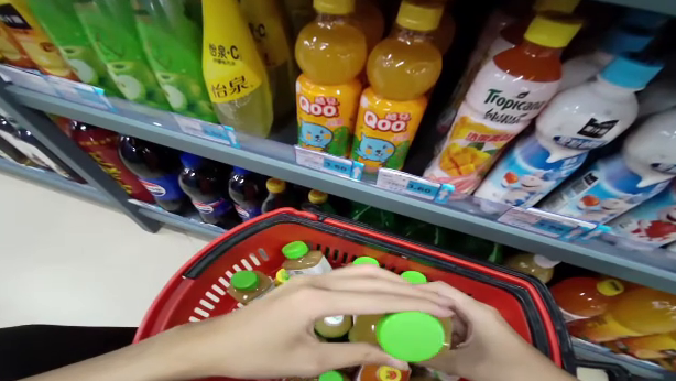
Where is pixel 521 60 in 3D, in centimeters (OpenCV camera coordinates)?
(12.9, -11.8, 26.6)

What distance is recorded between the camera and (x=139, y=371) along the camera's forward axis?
186 mm

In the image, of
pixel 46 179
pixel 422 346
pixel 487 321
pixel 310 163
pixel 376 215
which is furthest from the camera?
pixel 46 179

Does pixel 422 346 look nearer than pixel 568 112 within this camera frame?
Yes

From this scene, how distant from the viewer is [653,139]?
26.6 cm

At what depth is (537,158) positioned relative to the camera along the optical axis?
304 mm

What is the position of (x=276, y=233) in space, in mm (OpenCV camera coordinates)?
(-100, 95, 568)

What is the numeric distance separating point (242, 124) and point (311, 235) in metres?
0.245

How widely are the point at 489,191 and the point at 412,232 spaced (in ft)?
0.675

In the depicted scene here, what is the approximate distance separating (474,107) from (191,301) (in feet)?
1.452

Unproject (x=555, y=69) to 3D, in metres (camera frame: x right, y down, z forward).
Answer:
(0.155, -0.111, 0.268)

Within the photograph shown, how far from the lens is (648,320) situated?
0.488m

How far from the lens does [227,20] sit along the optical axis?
33.6 centimetres

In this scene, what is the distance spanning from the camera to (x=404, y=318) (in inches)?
7.61

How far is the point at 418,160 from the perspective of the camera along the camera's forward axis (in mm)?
447

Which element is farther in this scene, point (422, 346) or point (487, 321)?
point (487, 321)

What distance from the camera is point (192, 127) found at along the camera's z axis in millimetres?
429

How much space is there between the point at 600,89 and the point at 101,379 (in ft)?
1.327

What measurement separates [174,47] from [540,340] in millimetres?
580

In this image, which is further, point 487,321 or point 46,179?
point 46,179

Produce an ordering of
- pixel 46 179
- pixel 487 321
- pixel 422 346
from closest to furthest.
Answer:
pixel 422 346
pixel 487 321
pixel 46 179

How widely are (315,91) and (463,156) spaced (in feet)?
0.509

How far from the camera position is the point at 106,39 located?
379 mm
